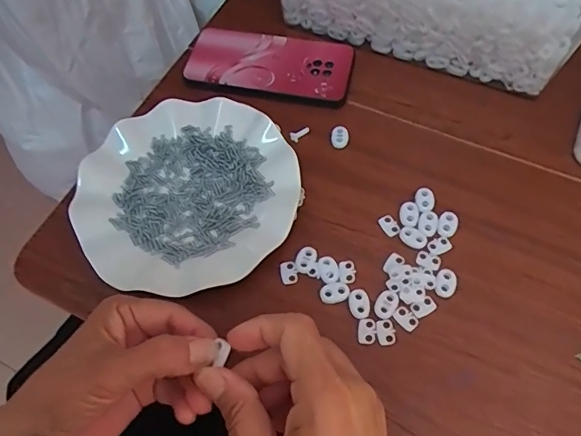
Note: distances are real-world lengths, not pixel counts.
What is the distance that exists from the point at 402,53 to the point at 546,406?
0.338 metres

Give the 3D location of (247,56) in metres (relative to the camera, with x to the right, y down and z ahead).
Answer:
(-0.044, -0.165, 0.478)

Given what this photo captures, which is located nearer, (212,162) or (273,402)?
(273,402)

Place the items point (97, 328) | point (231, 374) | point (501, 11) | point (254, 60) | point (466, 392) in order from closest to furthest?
point (231, 374)
point (97, 328)
point (466, 392)
point (501, 11)
point (254, 60)

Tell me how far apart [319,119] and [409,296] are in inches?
7.33

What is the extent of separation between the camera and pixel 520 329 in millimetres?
346

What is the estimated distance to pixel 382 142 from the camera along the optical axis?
431 mm

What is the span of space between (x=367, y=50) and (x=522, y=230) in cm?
24.0

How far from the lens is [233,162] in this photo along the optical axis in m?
0.412

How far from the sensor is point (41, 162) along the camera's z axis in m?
0.787

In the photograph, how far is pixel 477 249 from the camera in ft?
1.240

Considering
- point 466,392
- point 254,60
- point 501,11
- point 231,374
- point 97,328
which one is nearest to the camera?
point 231,374

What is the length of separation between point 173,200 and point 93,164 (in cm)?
7.8

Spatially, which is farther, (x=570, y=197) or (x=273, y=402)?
(x=570, y=197)

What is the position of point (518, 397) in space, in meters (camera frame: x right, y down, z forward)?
(0.158, 0.125, 0.324)

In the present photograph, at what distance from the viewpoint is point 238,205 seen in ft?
1.304

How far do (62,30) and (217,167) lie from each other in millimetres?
399

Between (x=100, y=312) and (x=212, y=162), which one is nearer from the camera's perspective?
(x=100, y=312)

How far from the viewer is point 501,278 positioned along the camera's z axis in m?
0.365

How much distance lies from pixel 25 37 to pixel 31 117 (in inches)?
7.27

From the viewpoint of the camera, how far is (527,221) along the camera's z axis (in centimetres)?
39.1

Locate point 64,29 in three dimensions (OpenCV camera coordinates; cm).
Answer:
(-31.1, -25.9, 64.3)

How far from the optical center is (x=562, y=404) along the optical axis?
12.73 inches
